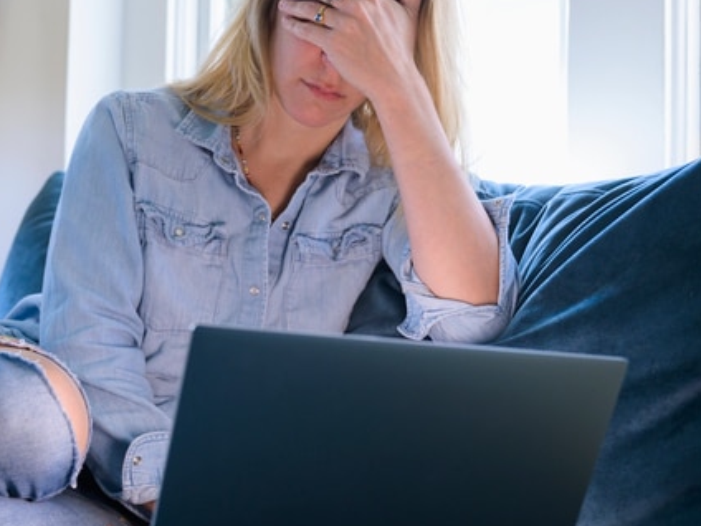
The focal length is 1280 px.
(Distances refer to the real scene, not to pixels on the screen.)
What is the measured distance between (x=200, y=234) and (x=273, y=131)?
0.17 m

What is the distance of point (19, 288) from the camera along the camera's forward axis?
1.86m

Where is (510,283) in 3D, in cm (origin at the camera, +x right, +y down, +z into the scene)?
(16, 2, 132)

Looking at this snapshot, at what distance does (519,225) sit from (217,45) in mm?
433

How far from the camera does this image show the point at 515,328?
126cm

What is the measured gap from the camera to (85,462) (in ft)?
4.03

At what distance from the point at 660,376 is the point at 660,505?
0.36 ft

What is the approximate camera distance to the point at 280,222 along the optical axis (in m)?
1.43

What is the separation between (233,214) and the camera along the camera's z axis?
140 centimetres

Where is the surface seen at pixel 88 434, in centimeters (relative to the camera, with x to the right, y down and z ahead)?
(-24, 16, 115)

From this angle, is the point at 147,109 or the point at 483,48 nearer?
the point at 147,109

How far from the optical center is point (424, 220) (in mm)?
1339

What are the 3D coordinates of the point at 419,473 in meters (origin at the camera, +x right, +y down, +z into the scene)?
(0.04, 0.12, 0.75)

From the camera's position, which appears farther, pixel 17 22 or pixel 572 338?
pixel 17 22

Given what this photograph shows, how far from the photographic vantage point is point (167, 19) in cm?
251

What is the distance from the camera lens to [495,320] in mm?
1304

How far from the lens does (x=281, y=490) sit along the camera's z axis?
0.72 meters

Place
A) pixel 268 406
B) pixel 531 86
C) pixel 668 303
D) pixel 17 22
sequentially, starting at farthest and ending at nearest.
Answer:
pixel 17 22
pixel 531 86
pixel 668 303
pixel 268 406

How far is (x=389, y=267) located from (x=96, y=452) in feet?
1.33

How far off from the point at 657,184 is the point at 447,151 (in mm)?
235

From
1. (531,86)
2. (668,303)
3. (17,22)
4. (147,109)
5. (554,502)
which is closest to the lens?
(554,502)

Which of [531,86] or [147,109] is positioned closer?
[147,109]

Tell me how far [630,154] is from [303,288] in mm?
555
